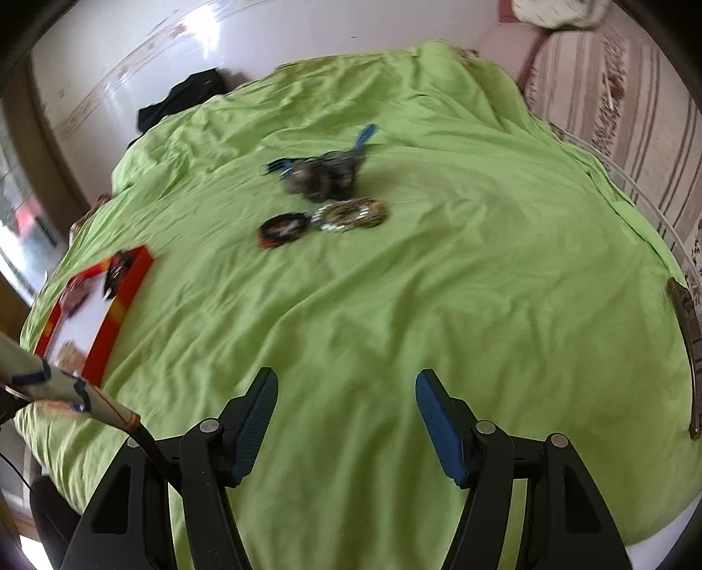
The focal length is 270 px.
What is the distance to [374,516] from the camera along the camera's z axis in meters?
0.11

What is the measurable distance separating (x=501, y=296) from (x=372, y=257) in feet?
0.38

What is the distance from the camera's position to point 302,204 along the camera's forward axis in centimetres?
33.6

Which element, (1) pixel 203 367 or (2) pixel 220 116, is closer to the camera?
(1) pixel 203 367

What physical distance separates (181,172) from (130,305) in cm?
41.7

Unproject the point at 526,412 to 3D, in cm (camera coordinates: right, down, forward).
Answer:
(10.9, 6.7, 12.6)

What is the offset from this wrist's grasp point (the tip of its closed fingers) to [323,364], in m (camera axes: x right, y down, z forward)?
(-0.017, 0.006, 0.053)

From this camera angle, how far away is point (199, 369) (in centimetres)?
19.6

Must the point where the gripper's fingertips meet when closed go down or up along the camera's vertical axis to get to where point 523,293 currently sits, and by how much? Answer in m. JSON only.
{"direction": "up", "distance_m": 0.043}

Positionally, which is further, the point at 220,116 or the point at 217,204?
the point at 220,116

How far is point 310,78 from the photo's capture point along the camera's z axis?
16.68 inches

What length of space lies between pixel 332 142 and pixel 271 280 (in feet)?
1.15

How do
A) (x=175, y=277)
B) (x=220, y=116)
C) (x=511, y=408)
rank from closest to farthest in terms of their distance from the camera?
(x=511, y=408) < (x=175, y=277) < (x=220, y=116)

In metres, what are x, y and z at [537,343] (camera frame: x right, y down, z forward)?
(0.137, 0.029, 0.156)

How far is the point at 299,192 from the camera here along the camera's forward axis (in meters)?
0.30

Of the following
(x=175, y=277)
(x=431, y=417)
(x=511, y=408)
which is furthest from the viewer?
(x=175, y=277)

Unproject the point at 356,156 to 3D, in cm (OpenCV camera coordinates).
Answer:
(1.1, -17.3, 28.8)

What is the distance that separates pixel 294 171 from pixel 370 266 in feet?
0.55

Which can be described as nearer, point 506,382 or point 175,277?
point 506,382

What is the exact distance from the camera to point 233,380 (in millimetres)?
184

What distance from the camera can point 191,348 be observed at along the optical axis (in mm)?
213

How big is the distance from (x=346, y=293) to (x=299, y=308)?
4.0cm

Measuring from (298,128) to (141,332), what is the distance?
0.46 metres

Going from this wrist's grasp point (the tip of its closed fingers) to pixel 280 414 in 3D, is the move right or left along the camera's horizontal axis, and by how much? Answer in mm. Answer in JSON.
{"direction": "left", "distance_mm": 45}

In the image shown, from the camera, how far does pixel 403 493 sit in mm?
117

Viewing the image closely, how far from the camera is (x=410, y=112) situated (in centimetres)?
38.9

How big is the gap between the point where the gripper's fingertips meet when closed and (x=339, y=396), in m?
0.04
